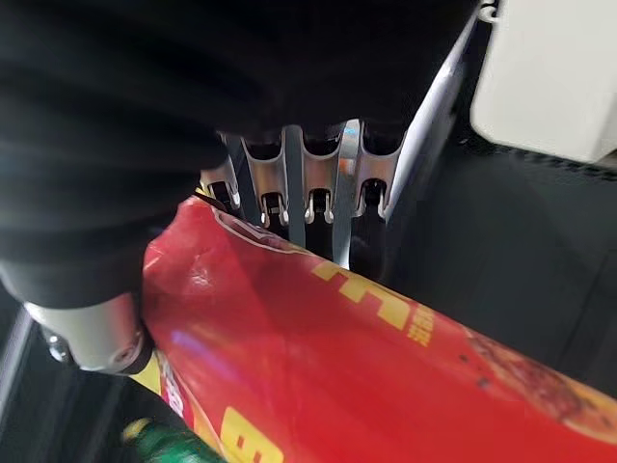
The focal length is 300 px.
**Range to the point at (152, 316)? Spell it out.**
nine centimetres

**Tell me the distance from the camera to the point at (245, 276). Spell it out.**
ten centimetres

**Depth of the point at (218, 136) from the viewer? Spell it out.**
six centimetres

**Tell me the distance from the viewpoint to the point at (388, 318). Spell it out.**
ten centimetres

